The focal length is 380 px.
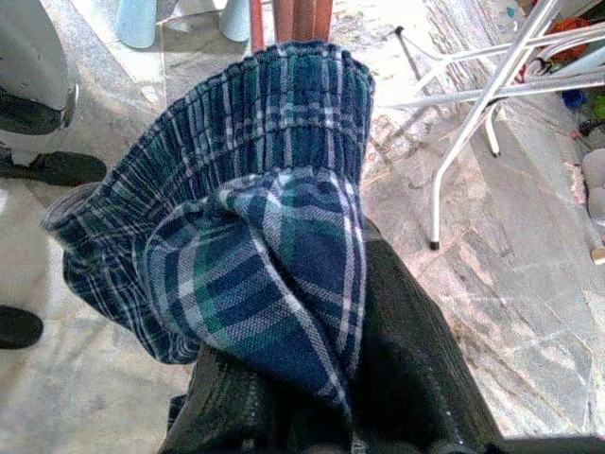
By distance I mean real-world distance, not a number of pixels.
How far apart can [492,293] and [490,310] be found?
0.059 metres

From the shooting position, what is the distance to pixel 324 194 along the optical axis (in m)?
0.068

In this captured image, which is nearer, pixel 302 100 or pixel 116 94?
pixel 302 100

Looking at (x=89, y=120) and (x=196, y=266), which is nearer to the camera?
(x=196, y=266)

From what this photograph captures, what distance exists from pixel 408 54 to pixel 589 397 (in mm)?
1338

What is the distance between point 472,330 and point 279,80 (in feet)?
4.034

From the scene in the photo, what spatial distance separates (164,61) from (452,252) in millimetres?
962

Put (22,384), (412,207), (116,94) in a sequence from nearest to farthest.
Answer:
(22,384) → (116,94) → (412,207)

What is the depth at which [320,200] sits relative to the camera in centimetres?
6.6

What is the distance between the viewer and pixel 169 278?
0.065 m

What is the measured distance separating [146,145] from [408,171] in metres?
1.151

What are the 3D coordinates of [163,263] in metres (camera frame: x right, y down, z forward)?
(-0.024, 0.007, 0.067)

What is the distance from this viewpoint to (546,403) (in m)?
1.214

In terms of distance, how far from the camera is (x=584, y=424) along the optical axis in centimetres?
127.4

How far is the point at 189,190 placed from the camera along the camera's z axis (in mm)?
97

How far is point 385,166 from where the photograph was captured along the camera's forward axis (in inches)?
45.23

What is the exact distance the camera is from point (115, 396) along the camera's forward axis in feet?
2.302

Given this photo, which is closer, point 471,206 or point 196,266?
point 196,266

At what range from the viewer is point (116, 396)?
2.305 feet

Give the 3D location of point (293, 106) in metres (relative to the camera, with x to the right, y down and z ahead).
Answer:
(-0.001, -0.024, 0.080)

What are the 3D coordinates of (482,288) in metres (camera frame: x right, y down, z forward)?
(0.574, 0.212, 1.206)

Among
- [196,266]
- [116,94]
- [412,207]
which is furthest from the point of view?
[412,207]

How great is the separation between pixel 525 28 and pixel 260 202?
35.36 inches
